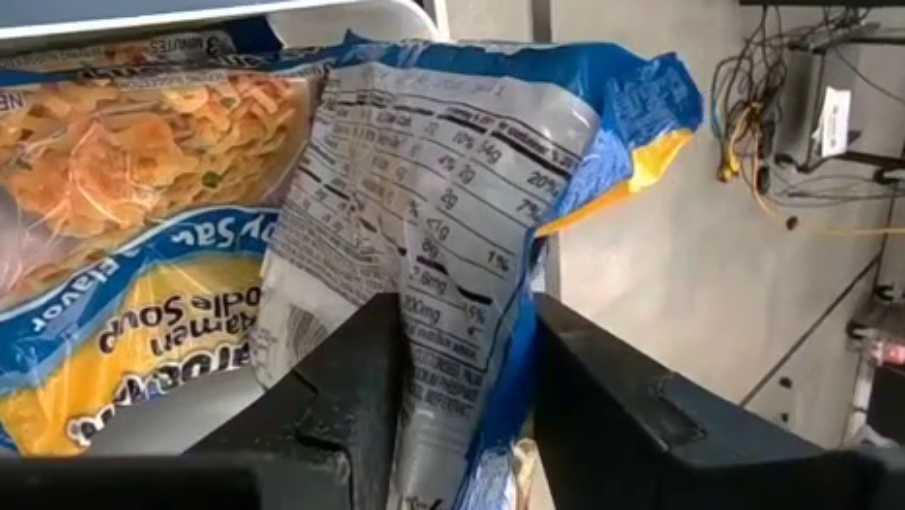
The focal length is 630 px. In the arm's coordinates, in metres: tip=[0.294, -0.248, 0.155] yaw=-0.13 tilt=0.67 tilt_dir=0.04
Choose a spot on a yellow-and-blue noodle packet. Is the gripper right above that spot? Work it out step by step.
Yellow-and-blue noodle packet: pixel (90, 183)
Going straight down, the gripper lands at: (253, 220)
Error right in the picture ~ -0.040 m
Error up in the picture ~ 0.016 m
Picture right, in the arm's axes = (cos(yaw), sin(yaw)) = (cos(-0.13), sin(-0.13)) = (0.992, -0.130)
Picture up, in the arm's axes = (-sin(yaw), cos(yaw)) = (0.130, 0.992)
Move = error right * picture right + error up * picture up = -0.040 * (0.992, -0.130) + 0.016 * (0.130, 0.992) = (-0.038, 0.021) m
New position = tip + move = (0.294, -0.248) + (-0.038, 0.021) = (0.256, -0.227) m
Distance to move = sqrt((-0.038)**2 + 0.021**2) = 0.043 m
Lined up (within 0.02 m)? 0.043 >= 0.02, so no
